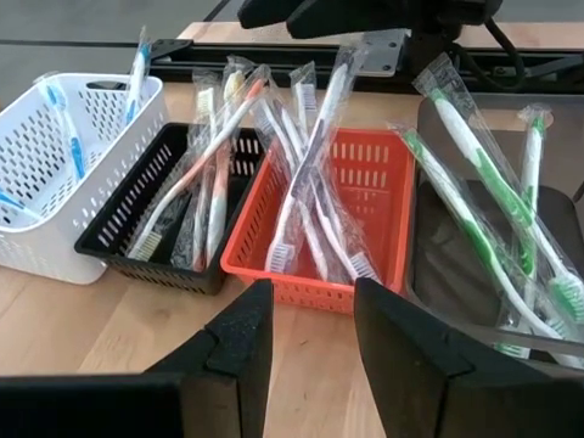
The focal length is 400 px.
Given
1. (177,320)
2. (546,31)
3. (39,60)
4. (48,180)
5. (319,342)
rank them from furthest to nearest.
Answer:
1. (39,60)
2. (546,31)
3. (48,180)
4. (177,320)
5. (319,342)

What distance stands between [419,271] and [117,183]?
0.245m

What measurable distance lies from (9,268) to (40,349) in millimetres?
101

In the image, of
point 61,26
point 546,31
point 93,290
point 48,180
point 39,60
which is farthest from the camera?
point 61,26

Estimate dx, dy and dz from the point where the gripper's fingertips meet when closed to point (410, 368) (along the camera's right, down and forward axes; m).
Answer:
(0.016, 0.007, -0.038)

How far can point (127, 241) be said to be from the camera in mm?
317

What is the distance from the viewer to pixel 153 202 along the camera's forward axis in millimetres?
330

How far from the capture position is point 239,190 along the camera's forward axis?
0.372 m

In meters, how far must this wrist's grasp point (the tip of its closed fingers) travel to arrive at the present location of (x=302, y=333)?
0.175

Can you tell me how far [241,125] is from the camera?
0.363 meters

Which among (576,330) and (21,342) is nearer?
(576,330)

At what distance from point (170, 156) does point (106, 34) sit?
3088 millimetres

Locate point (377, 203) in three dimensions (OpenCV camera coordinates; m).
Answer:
(0.073, -0.013, 0.341)

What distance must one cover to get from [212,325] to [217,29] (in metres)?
0.627

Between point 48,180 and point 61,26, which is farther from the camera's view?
point 61,26

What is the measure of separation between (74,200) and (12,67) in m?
3.237

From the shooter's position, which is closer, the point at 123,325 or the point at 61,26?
the point at 123,325

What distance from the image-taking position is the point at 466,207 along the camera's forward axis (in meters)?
0.261

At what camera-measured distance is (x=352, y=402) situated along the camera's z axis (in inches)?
9.52

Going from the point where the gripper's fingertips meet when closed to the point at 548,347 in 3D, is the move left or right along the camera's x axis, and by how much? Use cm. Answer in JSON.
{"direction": "right", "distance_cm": 11.3}

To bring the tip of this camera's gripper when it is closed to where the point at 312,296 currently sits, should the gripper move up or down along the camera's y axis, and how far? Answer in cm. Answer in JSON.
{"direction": "down", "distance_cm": 3.0}

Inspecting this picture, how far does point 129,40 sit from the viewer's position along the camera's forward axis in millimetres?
2729

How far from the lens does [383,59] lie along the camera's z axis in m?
0.455

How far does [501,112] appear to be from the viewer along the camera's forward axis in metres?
0.302

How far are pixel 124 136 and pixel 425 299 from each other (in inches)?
10.24

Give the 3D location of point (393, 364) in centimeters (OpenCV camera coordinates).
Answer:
(2.0, 2.9, 7.9)

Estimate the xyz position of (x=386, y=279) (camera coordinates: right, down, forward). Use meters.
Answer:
(0.064, 0.041, 0.272)
